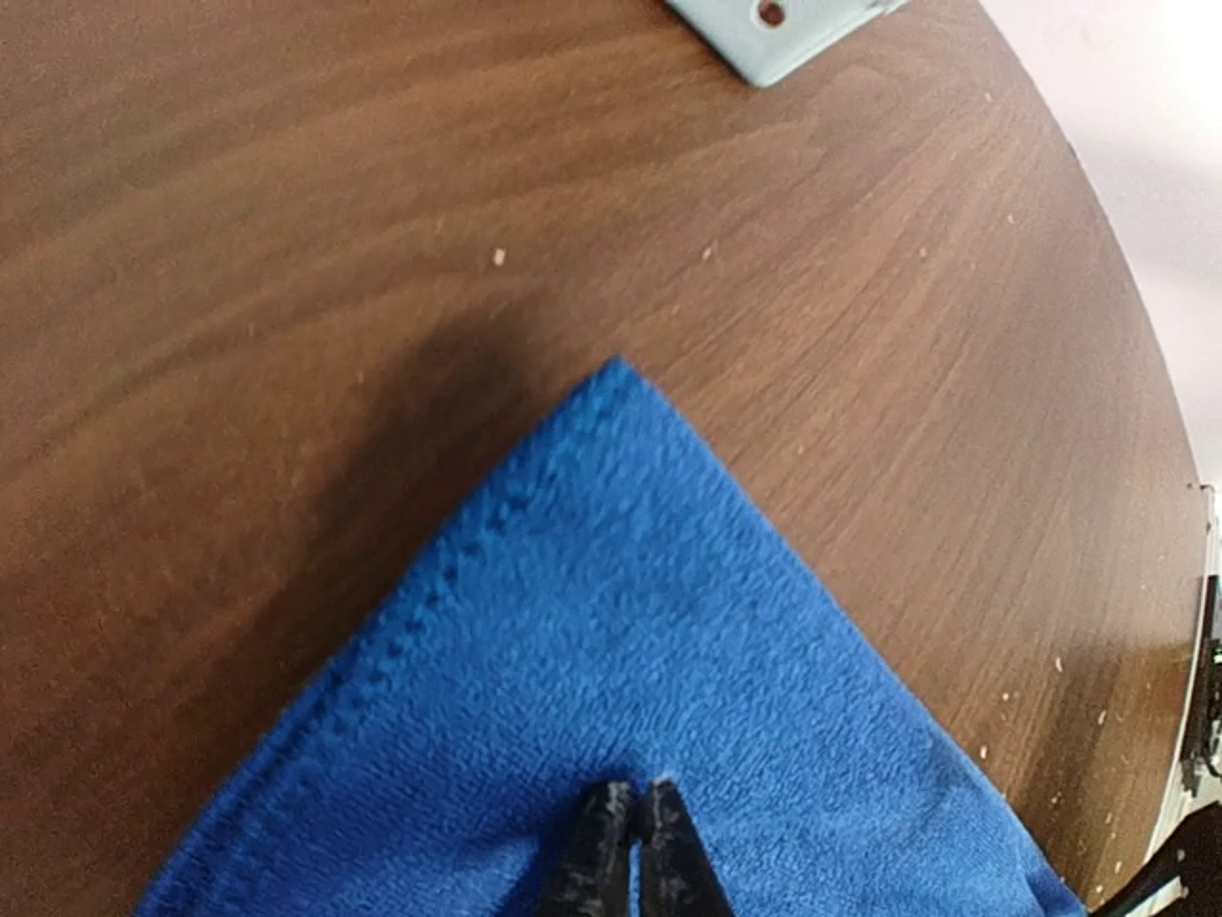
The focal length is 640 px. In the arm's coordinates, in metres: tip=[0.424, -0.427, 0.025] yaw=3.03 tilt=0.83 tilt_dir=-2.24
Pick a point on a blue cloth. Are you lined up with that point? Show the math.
Blue cloth: at (608, 619)
Spot straight below the gripper: (633, 810)
Error right in the picture ≈ -0.006 m
Error up in the picture ≈ 0.032 m
Picture right, in the arm's axes = (cos(yaw), sin(yaw)) = (cos(3.03), sin(3.03)) = (-0.994, 0.111)
Picture up, in the arm's axes = (-sin(yaw), cos(yaw)) = (-0.111, -0.994)
Move = error right * picture right + error up * picture up = -0.006 * (-0.994, 0.111) + 0.032 * (-0.111, -0.994) = (0.002, -0.032) m
Target = tip + move = (0.424, -0.427) + (0.002, -0.032) = (0.426, -0.459) m
Distance to move = sqrt(0.002^2 + (-0.032)^2) = 0.032 m
Lined up (within 0.02 m)? 0.032 >= 0.02, so no
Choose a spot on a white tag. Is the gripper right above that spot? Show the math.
White tag: at (766, 39)
Spot straight below the gripper: (633, 810)
Error right in the picture ≈ 0.032 m
Error up in the picture ≈ 0.176 m
Picture right, in the arm's axes = (cos(yaw), sin(yaw)) = (cos(3.03), sin(3.03)) = (-0.994, 0.111)
Picture up, in the arm's axes = (-sin(yaw), cos(yaw)) = (-0.111, -0.994)
Move = error right * picture right + error up * picture up = 0.032 * (-0.994, 0.111) + 0.176 * (-0.111, -0.994) = (-0.051, -0.171) m
Target = tip + move = (0.424, -0.427) + (-0.051, -0.171) = (0.373, -0.598) m
Distance to move = sqrt((-0.051)^2 + (-0.171)^2) = 0.178 m
Lined up (within 0.02 m)? 0.178 >= 0.02, so no
